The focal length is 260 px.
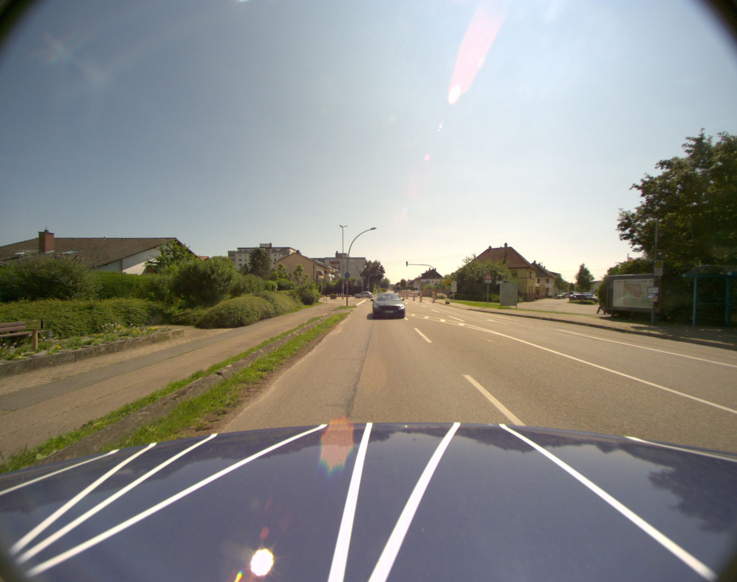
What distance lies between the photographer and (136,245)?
83.2 ft

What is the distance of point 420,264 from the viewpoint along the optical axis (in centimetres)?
4576

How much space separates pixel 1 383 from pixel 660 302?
950 inches

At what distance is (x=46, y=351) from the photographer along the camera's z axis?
22.2ft

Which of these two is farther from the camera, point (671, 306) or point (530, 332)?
point (671, 306)

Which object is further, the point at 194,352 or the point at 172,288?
the point at 172,288

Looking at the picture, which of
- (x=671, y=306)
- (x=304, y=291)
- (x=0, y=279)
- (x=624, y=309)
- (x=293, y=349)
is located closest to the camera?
(x=293, y=349)

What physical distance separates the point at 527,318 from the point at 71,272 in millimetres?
25072

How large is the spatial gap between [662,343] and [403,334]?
9.42 meters

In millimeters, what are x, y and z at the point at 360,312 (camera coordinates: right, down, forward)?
(-754, 1445, 20316)

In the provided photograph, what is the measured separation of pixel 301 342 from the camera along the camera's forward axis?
7.89 m

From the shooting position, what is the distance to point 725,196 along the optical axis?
10.8 metres

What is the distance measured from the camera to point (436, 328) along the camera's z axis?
11063mm

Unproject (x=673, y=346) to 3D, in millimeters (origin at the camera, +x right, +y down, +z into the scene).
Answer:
(10439, 1811, 8894)

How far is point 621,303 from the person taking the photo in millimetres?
14830

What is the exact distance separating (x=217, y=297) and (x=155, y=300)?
553 cm

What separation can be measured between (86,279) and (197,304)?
187 inches

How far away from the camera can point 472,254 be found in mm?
50547

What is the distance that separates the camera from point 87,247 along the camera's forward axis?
82.0 feet

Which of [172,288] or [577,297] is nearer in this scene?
[172,288]

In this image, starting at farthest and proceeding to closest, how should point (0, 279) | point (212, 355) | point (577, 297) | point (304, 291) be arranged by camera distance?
point (577, 297), point (304, 291), point (0, 279), point (212, 355)

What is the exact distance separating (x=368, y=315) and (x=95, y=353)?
507 inches

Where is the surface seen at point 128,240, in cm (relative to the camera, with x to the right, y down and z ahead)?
(-2530, -556, 2713)
